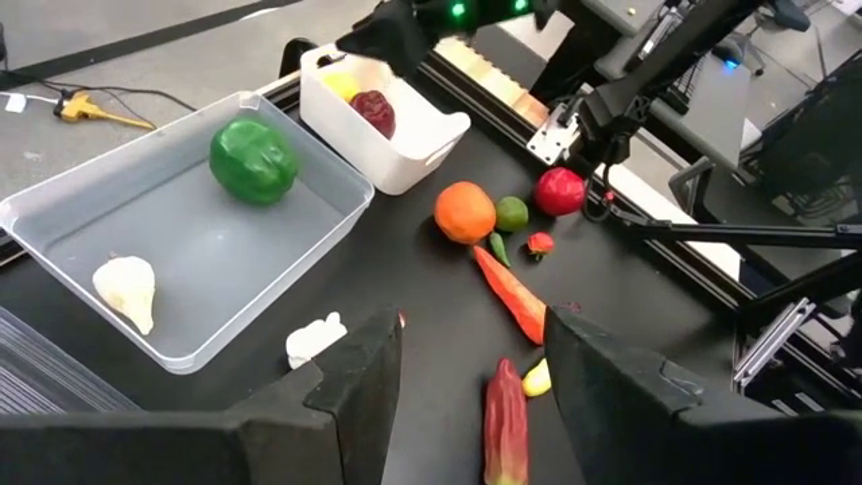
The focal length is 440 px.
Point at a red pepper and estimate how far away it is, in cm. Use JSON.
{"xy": [507, 456], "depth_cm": 40.0}
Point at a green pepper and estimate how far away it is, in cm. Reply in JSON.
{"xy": [252, 159], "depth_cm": 42.8}
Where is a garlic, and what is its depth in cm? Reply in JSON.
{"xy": [310, 341], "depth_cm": 38.0}
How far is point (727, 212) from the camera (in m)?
1.464
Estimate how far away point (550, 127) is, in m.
0.759
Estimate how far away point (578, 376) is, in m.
0.085
